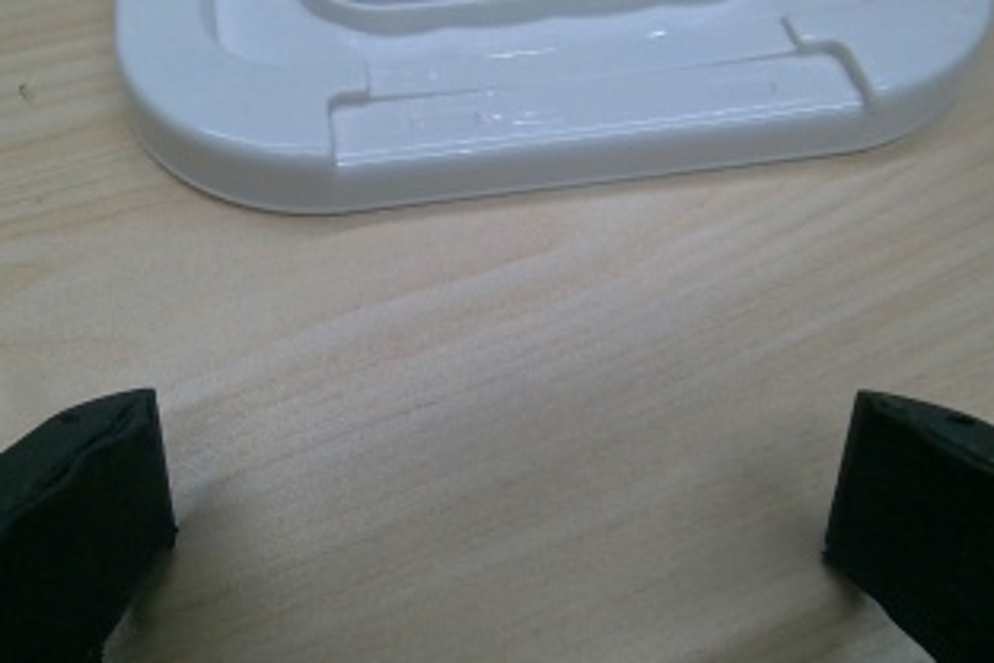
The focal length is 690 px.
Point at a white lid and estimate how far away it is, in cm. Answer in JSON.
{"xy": [527, 97], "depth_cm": 12.0}
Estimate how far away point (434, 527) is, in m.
0.10
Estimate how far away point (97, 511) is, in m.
0.07
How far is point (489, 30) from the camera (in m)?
0.13
